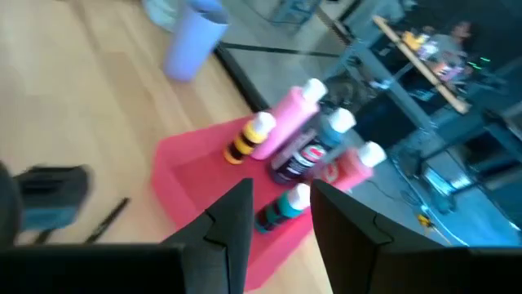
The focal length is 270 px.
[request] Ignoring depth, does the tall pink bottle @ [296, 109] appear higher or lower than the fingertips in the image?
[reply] The tall pink bottle @ [296, 109] is higher in the image.
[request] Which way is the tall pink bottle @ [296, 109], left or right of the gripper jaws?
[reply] Aligning the TCP with the tall pink bottle @ [296, 109] requires a shift to the right.
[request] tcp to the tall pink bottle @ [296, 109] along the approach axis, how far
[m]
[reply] In the pointing direction, the distance still to close between the jaws and the tall pink bottle @ [296, 109] is 0.28 m.
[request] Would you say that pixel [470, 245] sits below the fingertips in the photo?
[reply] Yes.
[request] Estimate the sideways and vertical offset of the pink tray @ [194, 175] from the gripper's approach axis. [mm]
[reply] The alignment correction needed for the pink tray @ [194, 175] in the gripper frame is 103 mm left and 115 mm down.
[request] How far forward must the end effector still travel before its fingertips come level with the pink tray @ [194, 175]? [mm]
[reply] Along the gripper's pointing direction, the pink tray @ [194, 175] lies ahead of the fingertips by 236 mm.
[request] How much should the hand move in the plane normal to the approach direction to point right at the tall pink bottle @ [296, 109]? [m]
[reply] The sideways and vertical offset from the gripper's axis to the tall pink bottle @ [296, 109] is 0.04 m right and 0.03 m down.
